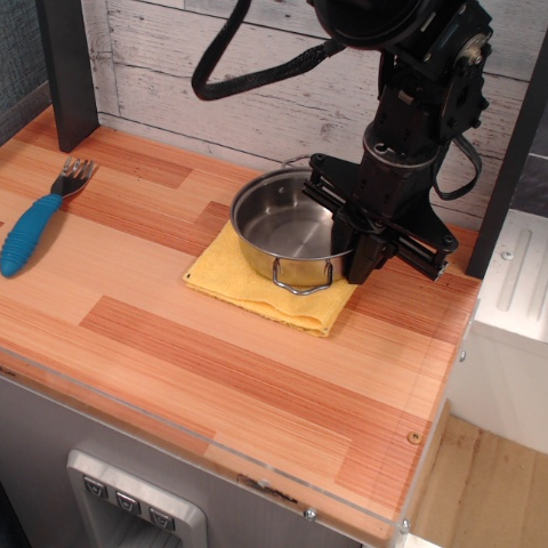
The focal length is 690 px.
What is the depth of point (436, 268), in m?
0.401
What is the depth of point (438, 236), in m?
0.392
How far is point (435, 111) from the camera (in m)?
0.342
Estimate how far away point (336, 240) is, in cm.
43.6
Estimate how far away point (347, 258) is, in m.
0.453
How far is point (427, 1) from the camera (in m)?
0.248
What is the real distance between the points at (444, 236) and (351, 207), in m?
0.059
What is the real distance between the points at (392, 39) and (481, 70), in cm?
9.3
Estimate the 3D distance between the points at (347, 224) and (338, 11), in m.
0.180
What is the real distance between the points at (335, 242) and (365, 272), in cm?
2.7
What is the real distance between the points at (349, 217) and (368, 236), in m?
0.016
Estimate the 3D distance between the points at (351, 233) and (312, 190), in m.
0.039
